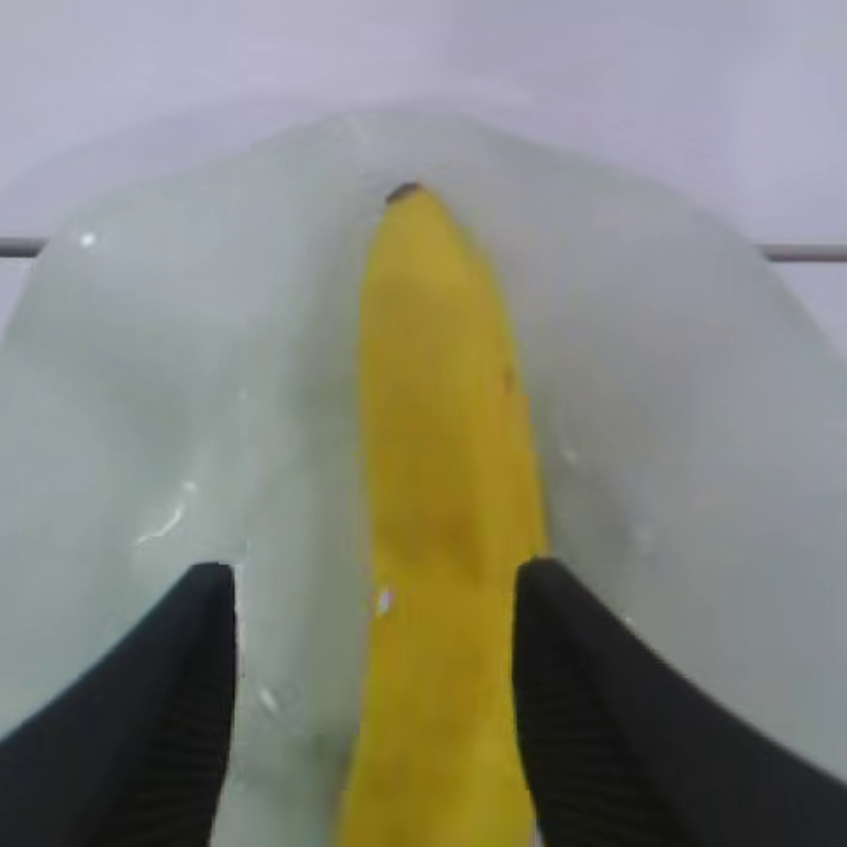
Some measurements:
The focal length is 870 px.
The banana sits 67 mm from the gripper's fingertips.
Only counting the approach direction, the plate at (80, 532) is forward of the fingertip plane by 92 mm.
The side of the gripper that the plate is on is the left.
